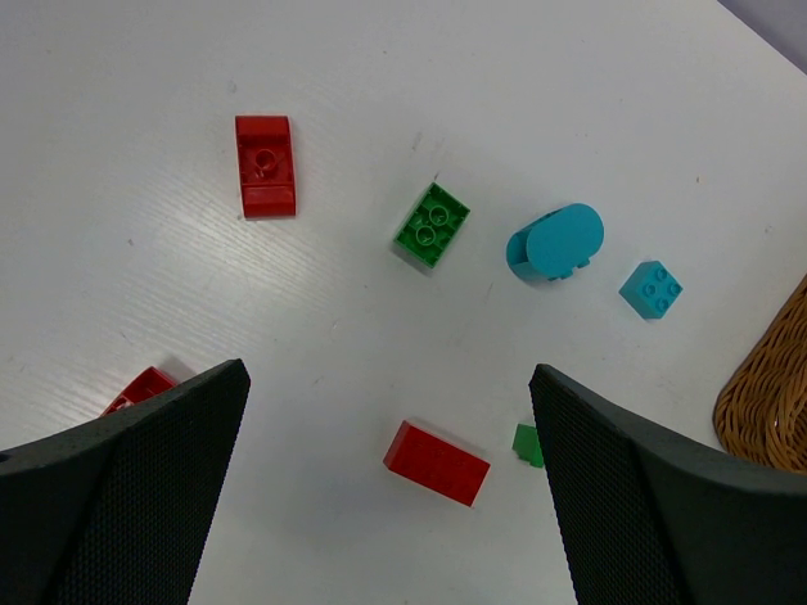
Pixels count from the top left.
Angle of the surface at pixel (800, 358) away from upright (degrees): 11°
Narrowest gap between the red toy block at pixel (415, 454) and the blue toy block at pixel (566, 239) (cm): 12 centimeters
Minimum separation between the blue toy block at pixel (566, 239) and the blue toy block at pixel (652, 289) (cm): 5 centimeters
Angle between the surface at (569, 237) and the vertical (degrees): 89°
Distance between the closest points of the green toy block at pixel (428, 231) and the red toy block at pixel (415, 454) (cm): 10 centimeters
